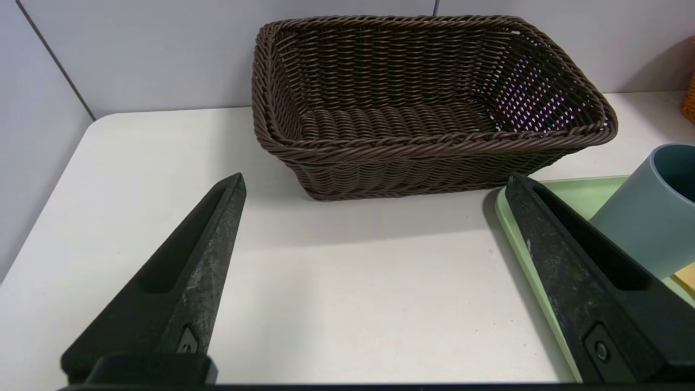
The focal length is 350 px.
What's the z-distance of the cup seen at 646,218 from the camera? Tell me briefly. Roughly 0.24m.
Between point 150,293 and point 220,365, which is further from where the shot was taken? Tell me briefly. That's point 220,365.
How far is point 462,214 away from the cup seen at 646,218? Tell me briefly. That's roughly 0.13m.
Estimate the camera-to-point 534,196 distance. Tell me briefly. Estimated at 0.10m.
